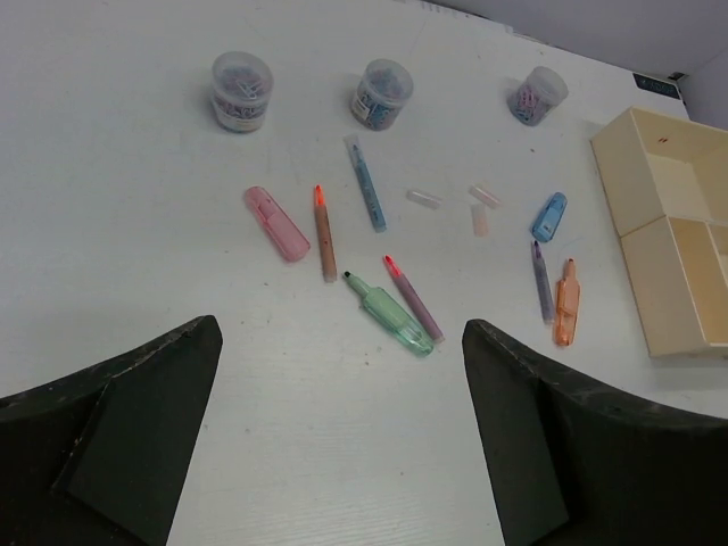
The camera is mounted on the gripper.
1. I need the distance between the fingertips and the markers at (390, 315). In centimeters, please. No need to be exact.
29 cm
